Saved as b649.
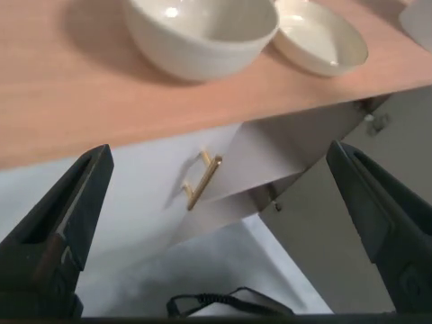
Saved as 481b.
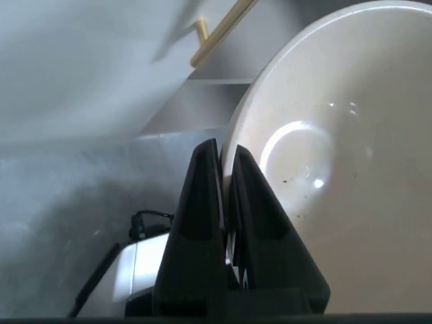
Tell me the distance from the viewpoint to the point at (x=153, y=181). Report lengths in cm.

81.6

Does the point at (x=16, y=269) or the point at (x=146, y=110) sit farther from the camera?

point at (x=16, y=269)

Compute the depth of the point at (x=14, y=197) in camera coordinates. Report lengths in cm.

63.6

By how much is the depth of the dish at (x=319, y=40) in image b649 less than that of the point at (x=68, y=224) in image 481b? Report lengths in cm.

25.8

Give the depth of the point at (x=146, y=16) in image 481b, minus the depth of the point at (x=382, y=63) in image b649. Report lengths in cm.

-22.3

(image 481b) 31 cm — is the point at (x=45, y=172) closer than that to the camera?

No.

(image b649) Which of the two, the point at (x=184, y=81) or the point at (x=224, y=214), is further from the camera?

point at (x=224, y=214)

